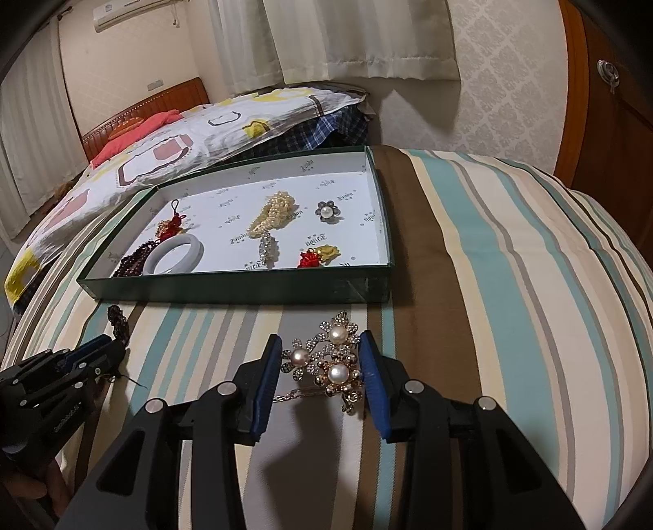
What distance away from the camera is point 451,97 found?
0.53 metres

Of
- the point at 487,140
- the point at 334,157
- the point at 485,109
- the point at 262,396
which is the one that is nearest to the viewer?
the point at 262,396

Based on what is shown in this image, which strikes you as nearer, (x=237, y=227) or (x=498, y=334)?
(x=498, y=334)

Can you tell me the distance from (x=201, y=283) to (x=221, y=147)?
0.63 meters

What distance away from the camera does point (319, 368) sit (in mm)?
123

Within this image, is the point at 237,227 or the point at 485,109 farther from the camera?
the point at 485,109

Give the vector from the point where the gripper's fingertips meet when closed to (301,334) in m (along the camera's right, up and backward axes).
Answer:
(-0.012, 0.002, -0.023)

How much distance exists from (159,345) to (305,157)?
26.1 cm

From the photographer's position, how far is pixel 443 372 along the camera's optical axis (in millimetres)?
119

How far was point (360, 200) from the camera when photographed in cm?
24.5

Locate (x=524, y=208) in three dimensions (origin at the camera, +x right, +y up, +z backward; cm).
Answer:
(24.2, 8.4, -21.1)

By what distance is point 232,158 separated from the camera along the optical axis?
643 millimetres

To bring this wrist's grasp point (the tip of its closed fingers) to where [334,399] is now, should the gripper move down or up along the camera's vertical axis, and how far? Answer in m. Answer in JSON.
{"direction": "down", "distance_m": 0.027}

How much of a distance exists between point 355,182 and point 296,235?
0.11 meters

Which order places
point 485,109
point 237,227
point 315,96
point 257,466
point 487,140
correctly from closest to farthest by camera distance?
point 257,466
point 237,227
point 485,109
point 487,140
point 315,96

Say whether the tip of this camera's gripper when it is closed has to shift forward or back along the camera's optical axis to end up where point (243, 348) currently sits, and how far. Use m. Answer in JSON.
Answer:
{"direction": "forward", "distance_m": 0.021}

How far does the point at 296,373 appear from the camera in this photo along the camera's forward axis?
0.430 feet

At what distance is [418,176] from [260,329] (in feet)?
0.80

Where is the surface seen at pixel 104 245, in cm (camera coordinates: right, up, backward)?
(-27.3, 4.3, -22.9)

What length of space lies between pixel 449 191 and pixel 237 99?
144.4cm

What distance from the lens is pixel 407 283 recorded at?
0.542ft

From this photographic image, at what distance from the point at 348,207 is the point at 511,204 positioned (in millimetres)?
197

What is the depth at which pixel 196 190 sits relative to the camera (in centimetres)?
32.6

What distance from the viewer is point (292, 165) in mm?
295

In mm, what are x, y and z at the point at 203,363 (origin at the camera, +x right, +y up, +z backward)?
(-75, -55, -146)

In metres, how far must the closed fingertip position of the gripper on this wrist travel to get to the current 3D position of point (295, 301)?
0.04

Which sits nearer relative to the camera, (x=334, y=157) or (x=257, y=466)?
(x=257, y=466)
